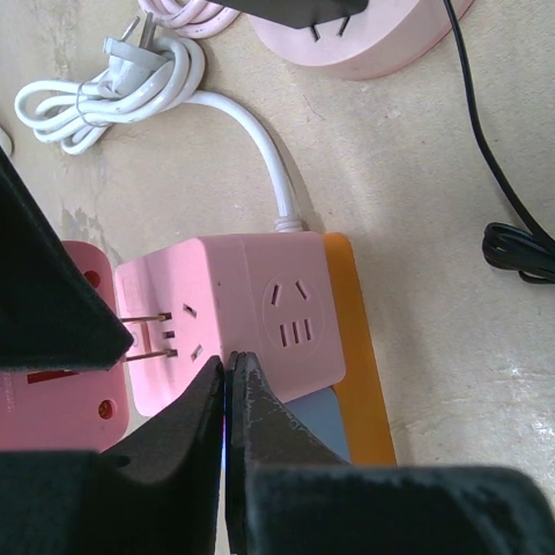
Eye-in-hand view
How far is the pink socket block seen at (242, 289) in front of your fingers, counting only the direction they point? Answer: Roughly 2.4 centimetres.
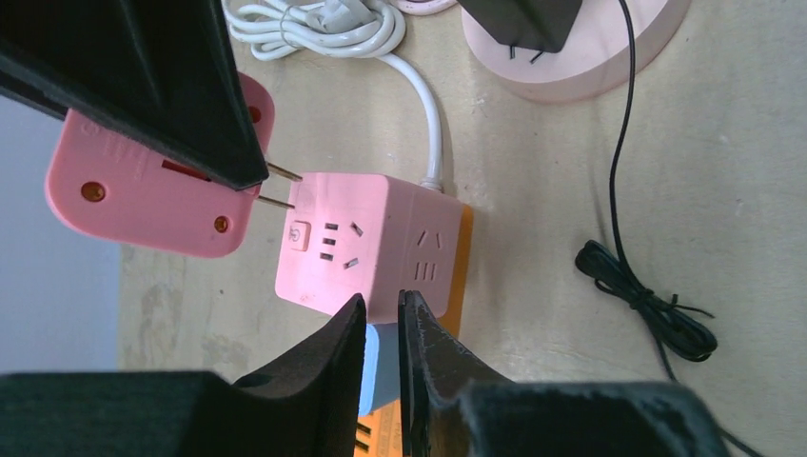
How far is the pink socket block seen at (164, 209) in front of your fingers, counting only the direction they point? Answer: Roughly 0.7 centimetres.
